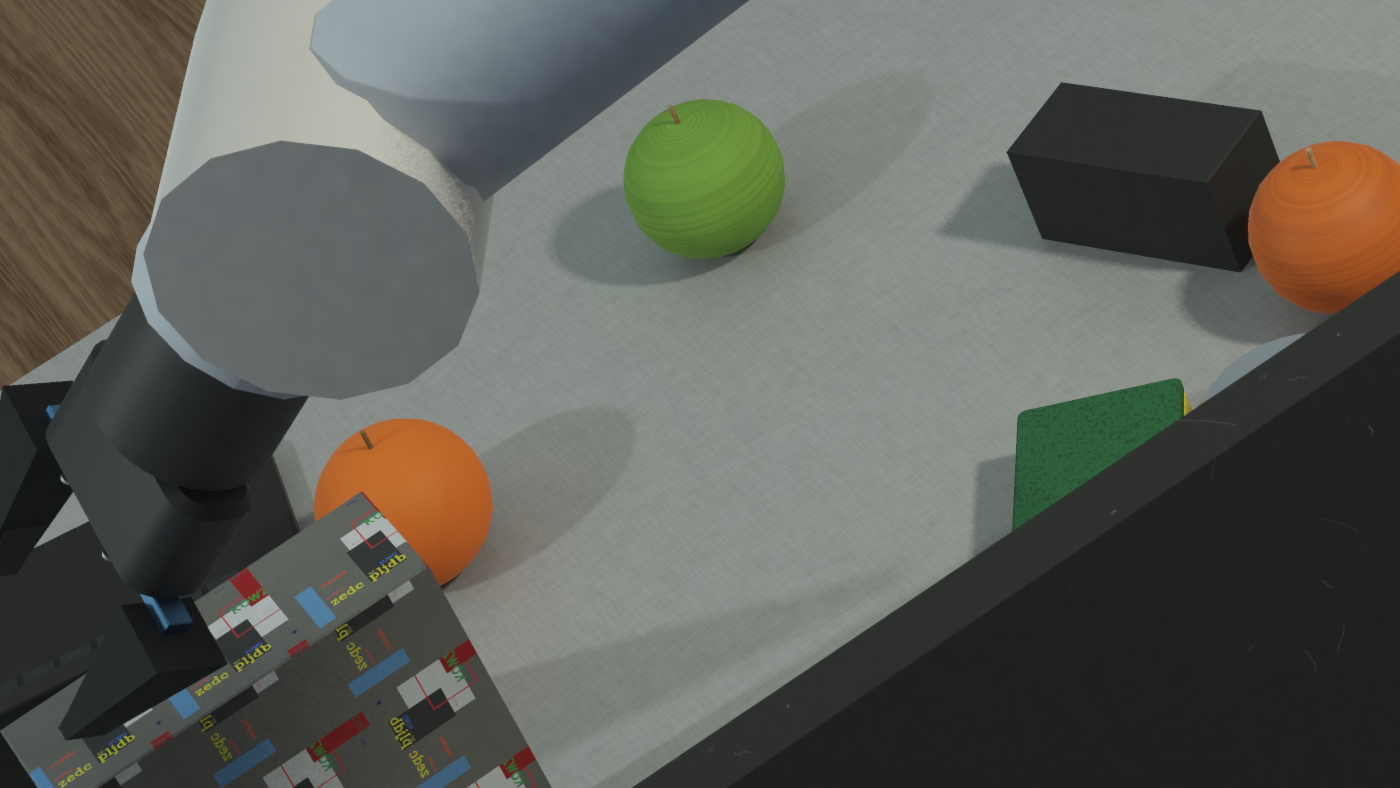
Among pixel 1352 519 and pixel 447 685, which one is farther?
pixel 447 685

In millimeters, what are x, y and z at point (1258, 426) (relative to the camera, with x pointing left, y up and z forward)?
(-143, -8, 1152)

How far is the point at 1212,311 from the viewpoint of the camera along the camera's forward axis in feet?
6.558

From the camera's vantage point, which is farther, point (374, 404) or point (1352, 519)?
point (374, 404)

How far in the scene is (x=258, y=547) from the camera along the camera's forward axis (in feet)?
6.893

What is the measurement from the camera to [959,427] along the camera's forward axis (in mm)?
2003

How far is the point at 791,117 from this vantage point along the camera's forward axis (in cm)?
222.2

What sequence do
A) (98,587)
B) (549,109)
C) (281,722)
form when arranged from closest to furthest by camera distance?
(549,109) < (281,722) < (98,587)

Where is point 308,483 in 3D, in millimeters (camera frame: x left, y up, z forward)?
(186, -43, 2144)

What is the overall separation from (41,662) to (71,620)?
0.027 meters

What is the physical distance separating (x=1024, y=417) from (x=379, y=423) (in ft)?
0.987

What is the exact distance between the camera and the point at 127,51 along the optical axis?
3.736 m

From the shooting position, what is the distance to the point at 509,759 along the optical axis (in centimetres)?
180.5

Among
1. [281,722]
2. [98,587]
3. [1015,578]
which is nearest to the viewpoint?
[1015,578]

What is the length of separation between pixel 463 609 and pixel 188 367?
23.17 inches

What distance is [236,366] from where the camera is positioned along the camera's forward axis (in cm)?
142.3

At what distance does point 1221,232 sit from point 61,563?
576 mm

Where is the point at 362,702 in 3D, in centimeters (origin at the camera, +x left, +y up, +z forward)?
(13.2, -12.0, 175.8)

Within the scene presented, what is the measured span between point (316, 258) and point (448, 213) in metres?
0.046

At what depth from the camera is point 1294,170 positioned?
76.30 inches

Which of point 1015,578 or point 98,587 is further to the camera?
point 98,587

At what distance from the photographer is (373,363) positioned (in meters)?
1.419

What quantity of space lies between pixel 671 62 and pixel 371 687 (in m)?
0.619
